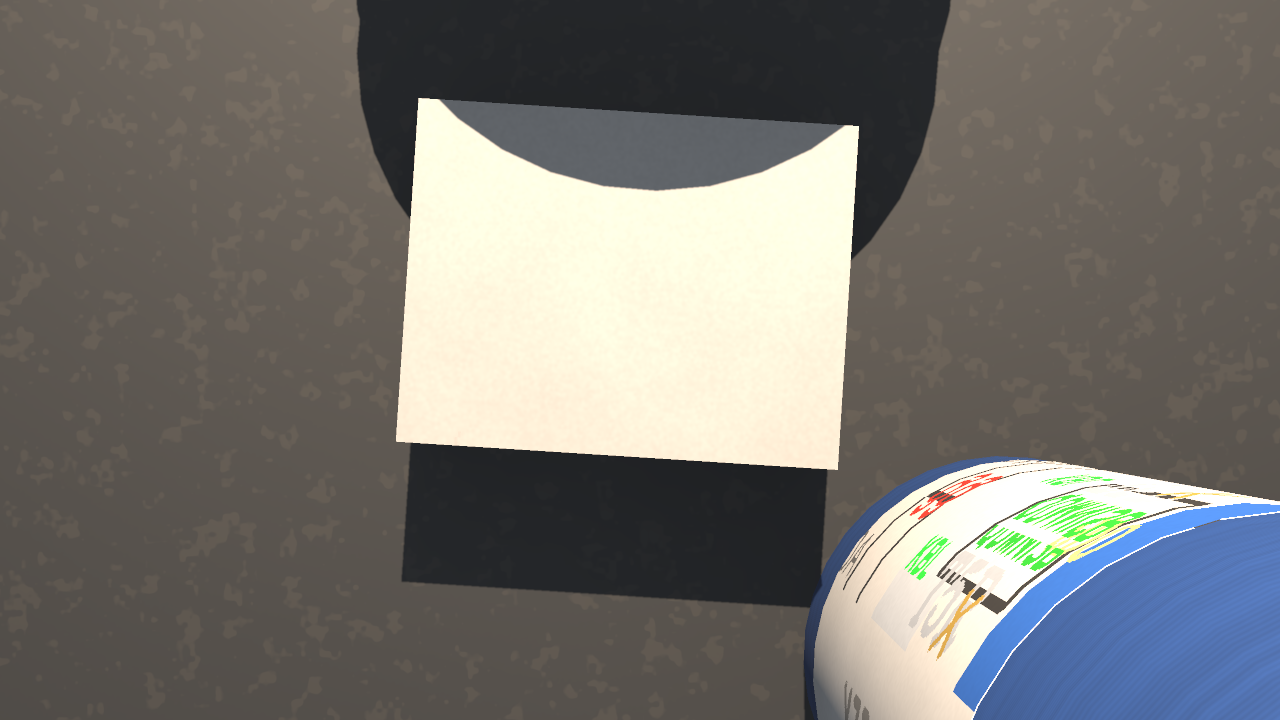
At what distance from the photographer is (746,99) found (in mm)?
256

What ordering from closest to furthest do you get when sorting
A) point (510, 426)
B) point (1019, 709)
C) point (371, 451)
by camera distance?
point (1019, 709), point (510, 426), point (371, 451)

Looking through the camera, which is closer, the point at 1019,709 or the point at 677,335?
the point at 1019,709

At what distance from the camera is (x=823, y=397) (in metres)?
0.227

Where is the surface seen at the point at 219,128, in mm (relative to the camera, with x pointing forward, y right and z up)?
(256, -64, 35)

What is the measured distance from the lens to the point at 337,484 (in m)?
0.255

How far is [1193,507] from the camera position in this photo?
152 millimetres

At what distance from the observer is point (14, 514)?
25.5cm

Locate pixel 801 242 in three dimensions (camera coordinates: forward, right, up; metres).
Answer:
(0.228, 0.022, 0.016)

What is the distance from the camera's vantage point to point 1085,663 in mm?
124

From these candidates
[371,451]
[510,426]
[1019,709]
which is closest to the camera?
[1019,709]

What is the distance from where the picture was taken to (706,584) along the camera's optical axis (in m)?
0.255

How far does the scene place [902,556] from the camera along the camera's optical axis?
0.207m

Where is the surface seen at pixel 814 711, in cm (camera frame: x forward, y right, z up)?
(24.6, 2.6, -5.1)

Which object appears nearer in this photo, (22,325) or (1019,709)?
(1019,709)

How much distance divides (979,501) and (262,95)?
0.126m

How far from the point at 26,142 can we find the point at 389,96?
56 mm

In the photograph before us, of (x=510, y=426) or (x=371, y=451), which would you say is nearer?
(x=510, y=426)

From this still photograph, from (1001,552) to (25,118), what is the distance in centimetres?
16.6

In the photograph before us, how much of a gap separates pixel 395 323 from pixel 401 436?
0.033 meters

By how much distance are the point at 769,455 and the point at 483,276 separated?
46mm

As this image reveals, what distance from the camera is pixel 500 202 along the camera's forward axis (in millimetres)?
228
